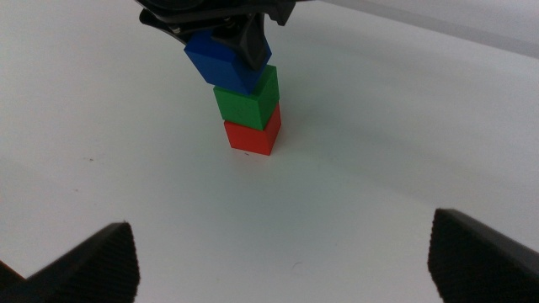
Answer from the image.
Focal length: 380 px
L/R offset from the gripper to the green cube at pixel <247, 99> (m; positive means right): -0.029
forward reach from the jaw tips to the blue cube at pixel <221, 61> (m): 0.218
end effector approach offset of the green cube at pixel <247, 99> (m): 0.275
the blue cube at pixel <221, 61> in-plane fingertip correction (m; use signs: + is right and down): -0.046, -0.034
